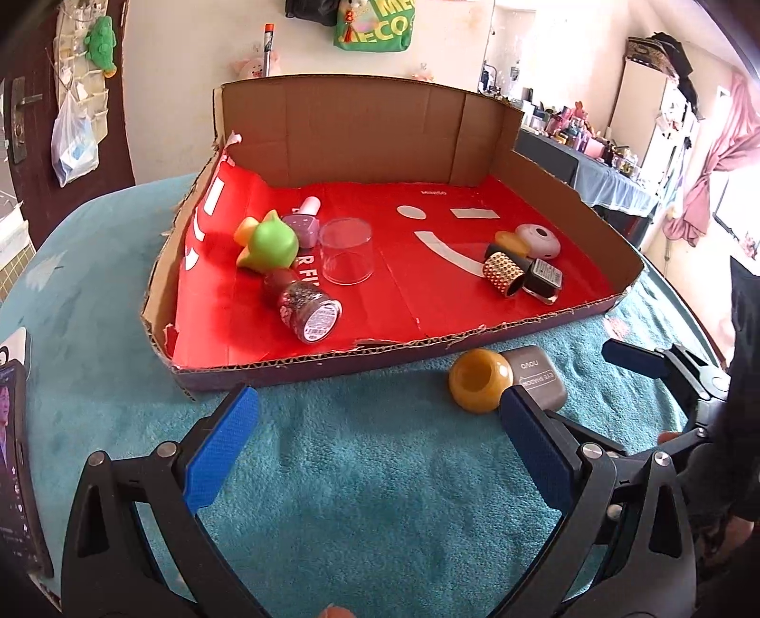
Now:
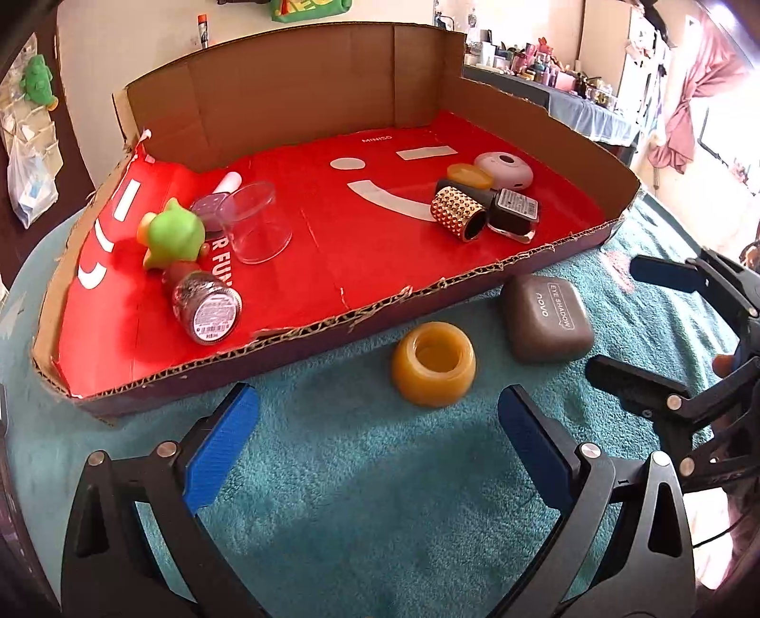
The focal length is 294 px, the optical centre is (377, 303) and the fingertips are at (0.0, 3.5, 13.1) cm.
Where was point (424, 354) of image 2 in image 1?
[476, 375]
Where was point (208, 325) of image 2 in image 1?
[313, 328]
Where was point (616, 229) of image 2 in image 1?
[620, 301]
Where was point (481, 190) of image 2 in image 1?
[520, 257]
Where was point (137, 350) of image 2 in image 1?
[232, 336]
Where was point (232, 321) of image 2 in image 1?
[329, 328]
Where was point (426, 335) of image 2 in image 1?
[478, 359]
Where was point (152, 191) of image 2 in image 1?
[234, 194]
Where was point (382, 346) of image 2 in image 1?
[445, 366]
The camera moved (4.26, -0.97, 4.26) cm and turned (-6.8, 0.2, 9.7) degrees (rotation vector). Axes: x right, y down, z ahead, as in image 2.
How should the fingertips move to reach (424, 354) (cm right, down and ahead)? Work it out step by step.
Same point in image 1: (476, 375)
Lens distortion: too large to triangulate
Depth ≈ 12.0 cm
Right of the camera = (x - centre x) * depth / focal length = (424 - 377) * 12.0 / 294 = 1.9 cm
Down from the camera = (y - centre y) * depth / focal length = (354 - 303) * 12.0 / 294 = 2.1 cm
Offset = (right, down, depth) - fingertips = (1.9, 2.1, 12.0) - (0.0, 3.5, 13.1) = (1.9, -1.4, -1.1) cm
Is that point where the fingertips would close? maybe
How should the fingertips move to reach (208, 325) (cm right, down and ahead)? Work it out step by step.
Same point in image 1: (313, 328)
Lens distortion: too large to triangulate
Depth ≈ 11.8 cm
Right of the camera ≈ -7.7 cm
Down from the camera ≈ 1.0 cm
Offset = (right, down, depth) - fingertips = (-7.7, 1.0, 11.8) - (0.0, 3.5, 13.1) = (-7.7, -2.5, -1.3) cm
Is that point where the fingertips would close? no
